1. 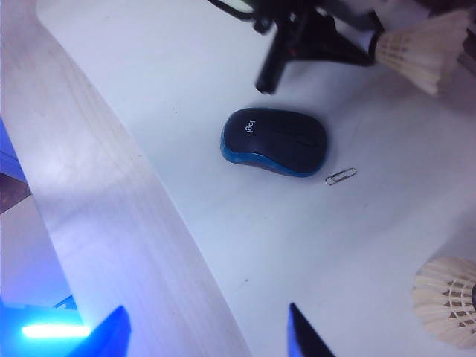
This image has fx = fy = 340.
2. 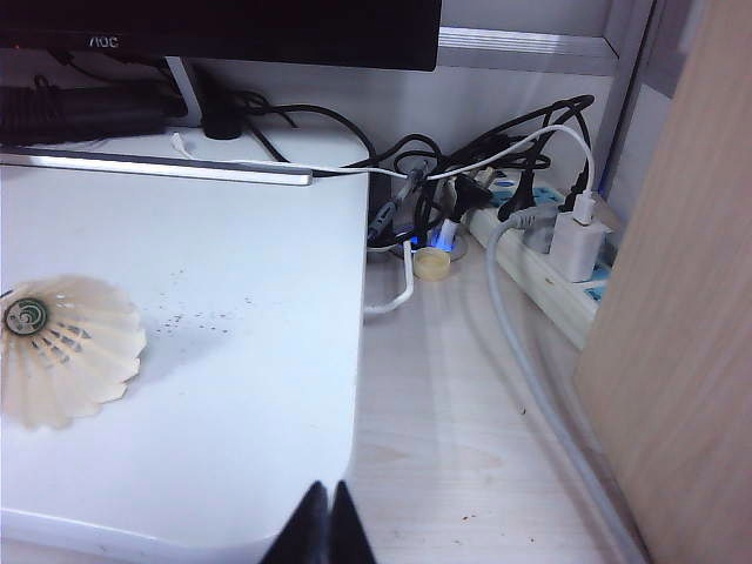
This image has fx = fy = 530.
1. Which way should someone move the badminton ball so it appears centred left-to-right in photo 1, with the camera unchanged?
left
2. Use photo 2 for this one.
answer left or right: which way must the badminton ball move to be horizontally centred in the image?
right
